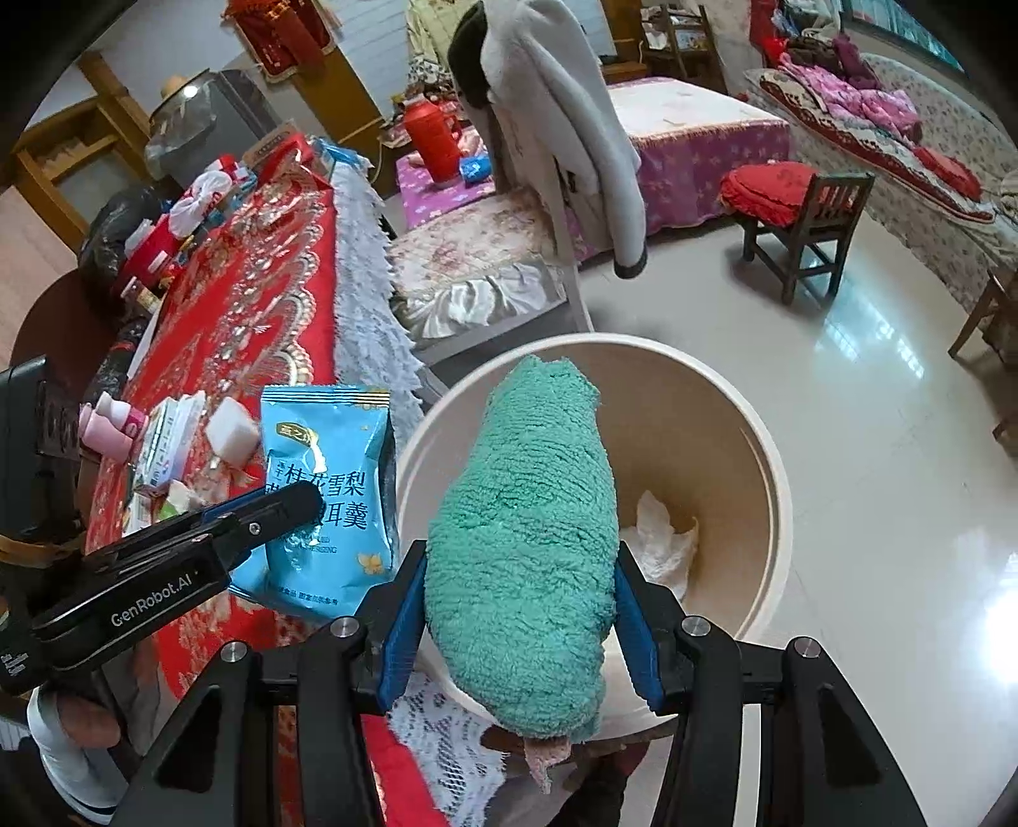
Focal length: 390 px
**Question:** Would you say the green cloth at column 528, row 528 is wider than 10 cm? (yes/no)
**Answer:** No.

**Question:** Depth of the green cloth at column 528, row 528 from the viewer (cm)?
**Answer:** About 9.6 cm.

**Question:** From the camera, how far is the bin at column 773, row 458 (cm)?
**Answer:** About 19.4 cm.

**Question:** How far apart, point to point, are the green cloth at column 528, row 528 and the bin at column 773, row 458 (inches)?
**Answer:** About 7.1 in.

